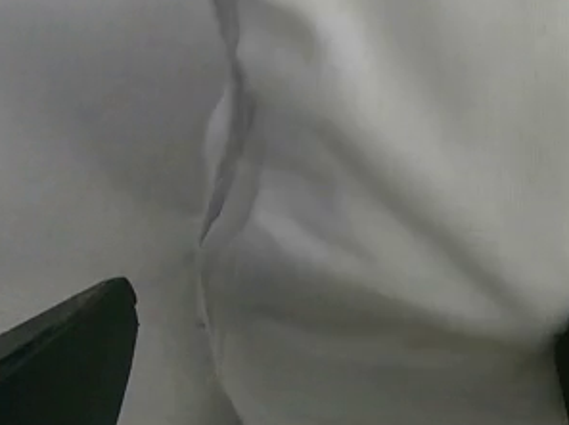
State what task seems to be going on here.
The gripper seems to be handling or approaching some pale cloth, though the exact task isn't clear.
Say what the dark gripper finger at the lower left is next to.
Pale, wrinkled fabric
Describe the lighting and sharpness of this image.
The image is dim and rather soft, with little fine detail.
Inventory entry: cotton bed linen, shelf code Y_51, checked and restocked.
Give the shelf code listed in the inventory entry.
Y_51
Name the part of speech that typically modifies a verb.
Adverb
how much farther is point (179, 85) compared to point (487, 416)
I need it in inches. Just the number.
6.0
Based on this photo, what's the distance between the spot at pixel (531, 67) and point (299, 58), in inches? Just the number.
1.5
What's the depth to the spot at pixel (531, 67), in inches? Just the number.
4.8
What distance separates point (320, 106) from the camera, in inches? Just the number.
4.9
